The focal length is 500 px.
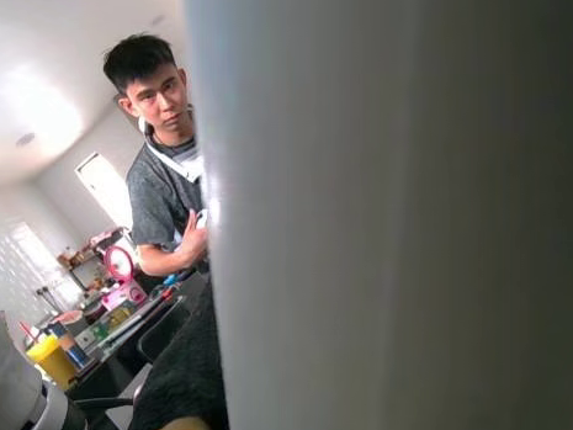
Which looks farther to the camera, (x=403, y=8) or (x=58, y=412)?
(x=58, y=412)

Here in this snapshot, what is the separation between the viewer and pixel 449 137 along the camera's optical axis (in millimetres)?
43

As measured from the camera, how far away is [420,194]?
0.046 meters

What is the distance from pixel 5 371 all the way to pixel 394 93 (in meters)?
0.284

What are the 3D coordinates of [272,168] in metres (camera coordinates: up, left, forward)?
(0.005, 0.001, 0.051)

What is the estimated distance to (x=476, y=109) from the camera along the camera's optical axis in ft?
0.136

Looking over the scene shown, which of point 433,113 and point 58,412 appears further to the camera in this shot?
point 58,412

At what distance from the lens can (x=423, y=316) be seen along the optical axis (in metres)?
0.051

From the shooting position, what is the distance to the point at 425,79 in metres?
0.042

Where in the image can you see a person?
[163, 163]

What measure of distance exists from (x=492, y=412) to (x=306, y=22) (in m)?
0.046

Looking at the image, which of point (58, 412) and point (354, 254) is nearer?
point (354, 254)

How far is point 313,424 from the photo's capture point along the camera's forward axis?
0.200 feet

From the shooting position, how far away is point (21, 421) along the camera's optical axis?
268 millimetres

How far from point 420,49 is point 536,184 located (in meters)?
0.016

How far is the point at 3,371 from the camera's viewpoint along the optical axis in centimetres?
26.0

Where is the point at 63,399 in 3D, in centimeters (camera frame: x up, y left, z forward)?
(-10.6, 12.8, 29.4)

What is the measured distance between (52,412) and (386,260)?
0.949ft
